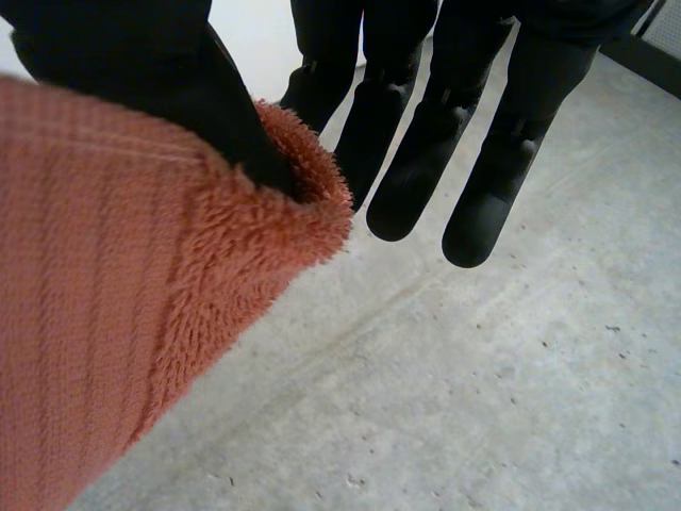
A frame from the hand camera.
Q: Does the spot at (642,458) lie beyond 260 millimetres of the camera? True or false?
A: True
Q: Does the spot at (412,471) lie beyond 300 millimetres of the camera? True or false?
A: True
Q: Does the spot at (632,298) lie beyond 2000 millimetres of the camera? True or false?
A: False
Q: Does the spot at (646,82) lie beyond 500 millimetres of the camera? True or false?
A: True
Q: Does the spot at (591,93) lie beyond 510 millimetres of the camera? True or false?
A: True
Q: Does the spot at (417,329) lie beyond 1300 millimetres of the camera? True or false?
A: False
